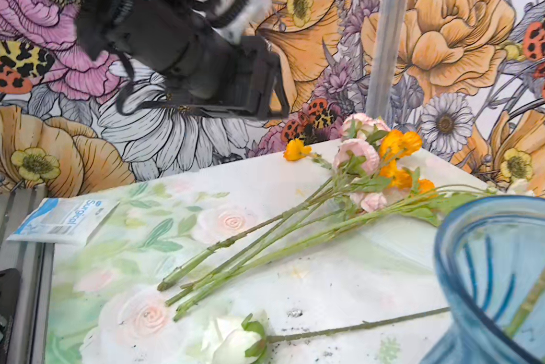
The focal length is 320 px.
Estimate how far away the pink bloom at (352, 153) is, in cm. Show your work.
Real size ~ 7.3 cm
Edge pixels: (337, 151), (380, 159)
Size in pixels = sqrt((380 - 337)**2 + (159 - 151)**2) = 44 px
Depth = focal length * real size / size in pixels = 320 * 7.3 / 44 = 53.1 cm
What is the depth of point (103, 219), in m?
0.489
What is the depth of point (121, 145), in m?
0.589
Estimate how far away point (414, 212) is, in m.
0.498
